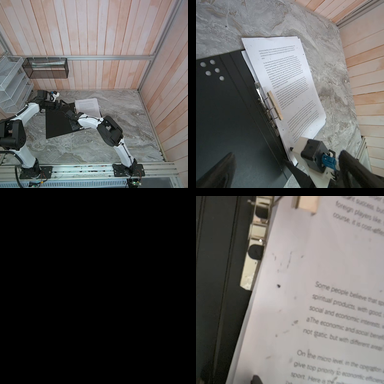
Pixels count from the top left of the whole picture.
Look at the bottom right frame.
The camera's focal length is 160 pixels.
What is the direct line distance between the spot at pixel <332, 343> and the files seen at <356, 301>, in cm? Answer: Best guess: 3 cm.
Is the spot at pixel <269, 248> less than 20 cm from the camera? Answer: yes
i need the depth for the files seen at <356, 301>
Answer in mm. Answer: Depth: 123 mm.
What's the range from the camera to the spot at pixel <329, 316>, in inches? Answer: About 5 in.
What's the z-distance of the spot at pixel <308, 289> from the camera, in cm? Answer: 11 cm, roughly.
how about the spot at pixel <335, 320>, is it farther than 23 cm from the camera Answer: no
